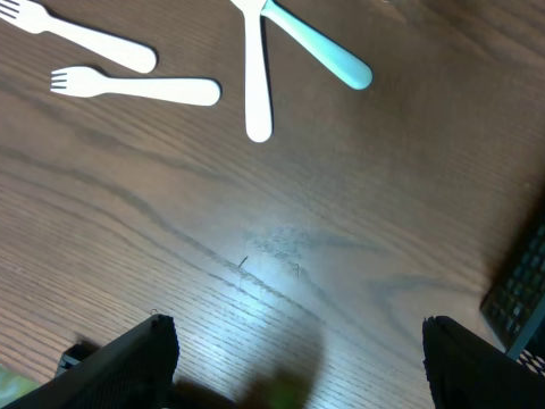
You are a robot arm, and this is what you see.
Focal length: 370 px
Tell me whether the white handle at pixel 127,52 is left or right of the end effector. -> left
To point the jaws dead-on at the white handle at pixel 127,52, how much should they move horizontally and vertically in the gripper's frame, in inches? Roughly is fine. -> left by 6in and up by 2in
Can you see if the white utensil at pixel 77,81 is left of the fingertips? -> yes
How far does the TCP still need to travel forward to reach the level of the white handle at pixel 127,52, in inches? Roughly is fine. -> 11in
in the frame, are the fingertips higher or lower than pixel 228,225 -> lower
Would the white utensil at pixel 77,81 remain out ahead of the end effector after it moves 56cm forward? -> no
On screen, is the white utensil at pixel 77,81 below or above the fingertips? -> above
